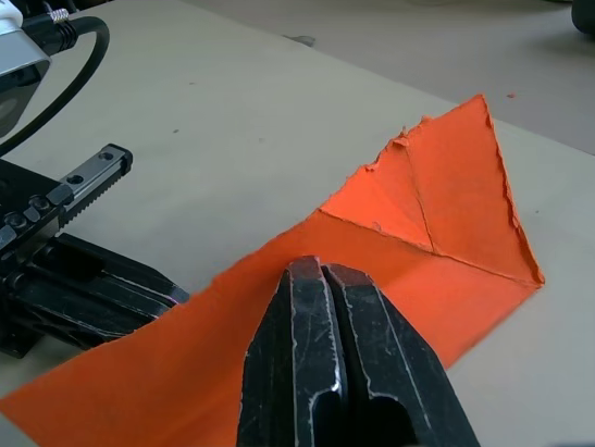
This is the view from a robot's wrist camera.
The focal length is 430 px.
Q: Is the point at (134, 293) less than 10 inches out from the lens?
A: yes
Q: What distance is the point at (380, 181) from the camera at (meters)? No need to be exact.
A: It's about 0.12 meters away.
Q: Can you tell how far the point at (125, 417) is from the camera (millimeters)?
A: About 98 millimeters from the camera.
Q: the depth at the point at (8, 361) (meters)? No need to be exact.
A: Close to 0.15 meters.
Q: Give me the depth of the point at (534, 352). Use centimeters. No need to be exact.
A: I'd say 13 centimeters.
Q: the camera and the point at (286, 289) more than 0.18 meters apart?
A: no
